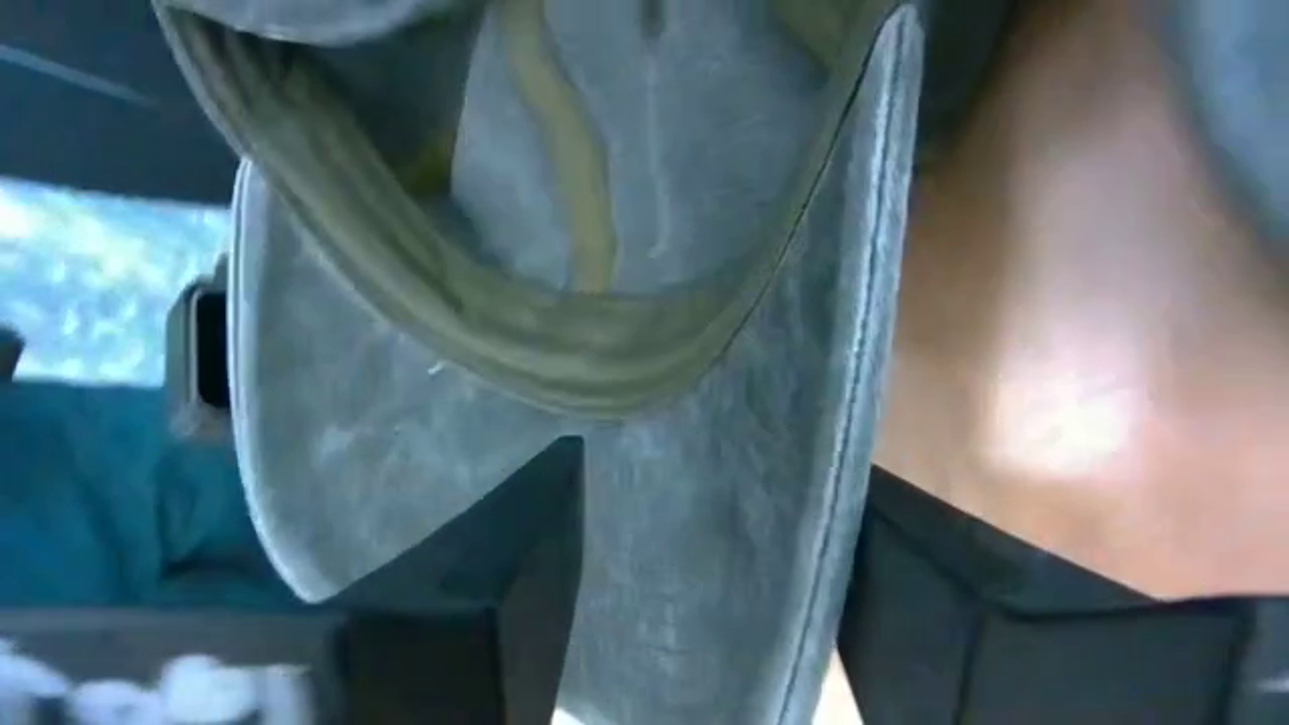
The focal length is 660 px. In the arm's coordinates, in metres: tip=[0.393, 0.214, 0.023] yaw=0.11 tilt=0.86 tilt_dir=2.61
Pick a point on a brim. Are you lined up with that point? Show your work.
Brim: pixel (671, 411)
Going straight down, the gripper lands at: (704, 474)
Offset right in the image ≈ 0.006 m (measured in the arm's xy plane; from this camera angle, the point appears left of the landing spot)
Offset up in the image ≈ 0.009 m
Image right, in the arm's axes = (cos(yaw), sin(yaw)) = (cos(0.11), sin(0.11)) = (0.994, 0.110)
Image up, in the arm's axes = (-sin(yaw), cos(yaw)) = (-0.110, 0.994)
Move = offset right · image right + offset up · image up = 0.006 · (0.994, 0.110) + 0.009 · (-0.110, 0.994) = (0.005, 0.010) m
New position = tip + move = (0.393, 0.214) + (0.005, 0.010) = (0.398, 0.224) m
Length of the move = √(0.005² + 0.010²) = 0.011 m
Lined up (within 0.02 m)? 0.011 < 0.02, so yes
